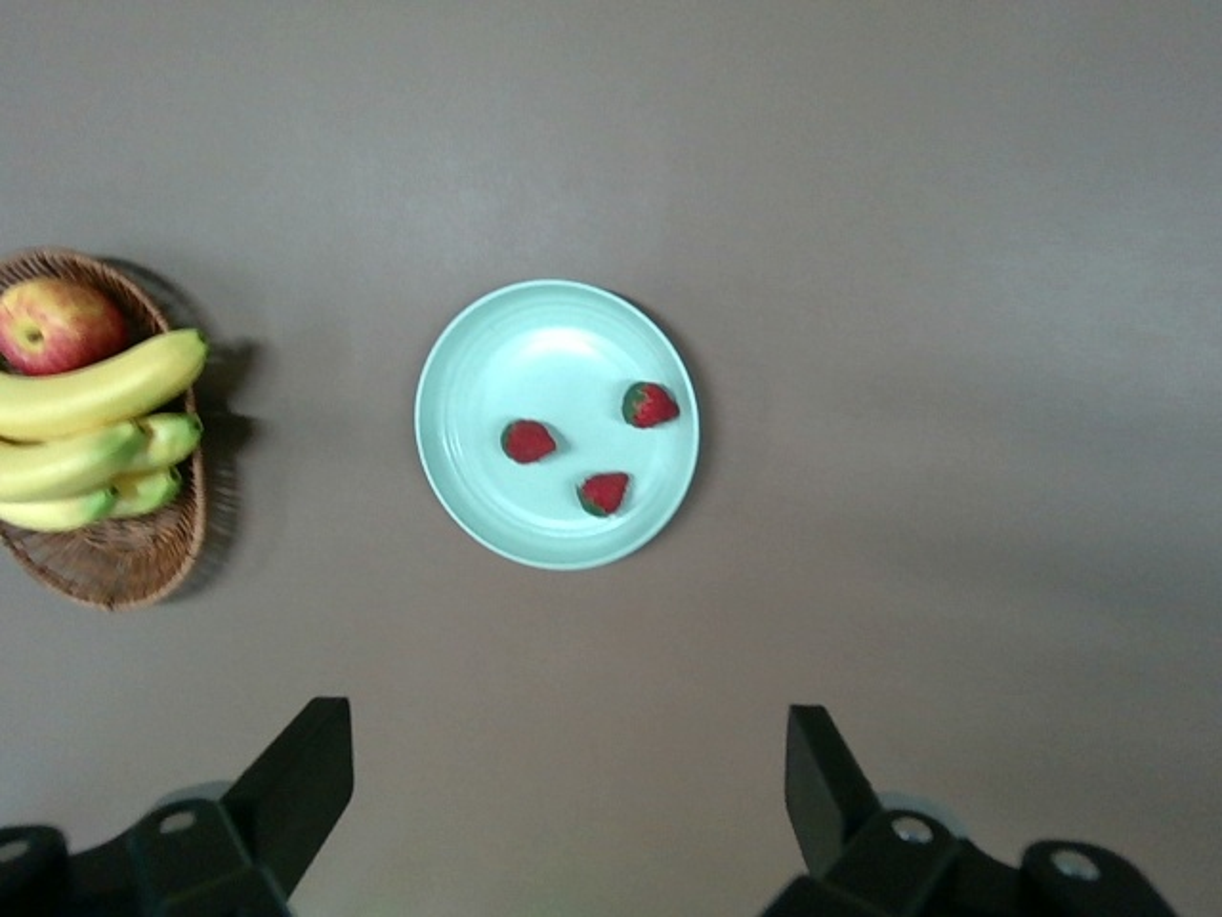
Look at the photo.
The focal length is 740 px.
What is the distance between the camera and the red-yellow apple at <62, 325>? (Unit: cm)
It's 50.1 centimeters away.
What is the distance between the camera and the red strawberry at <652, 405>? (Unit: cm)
It's 48.5 centimeters away.
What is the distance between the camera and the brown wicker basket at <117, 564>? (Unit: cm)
It's 60.6 centimeters away.
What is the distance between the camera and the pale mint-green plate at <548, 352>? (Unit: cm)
It's 51.5 centimeters away.
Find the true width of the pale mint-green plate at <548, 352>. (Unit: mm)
The pale mint-green plate at <548, 352>: about 198 millimeters.
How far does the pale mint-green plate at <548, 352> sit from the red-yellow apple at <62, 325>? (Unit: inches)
The distance is about 13.1 inches.
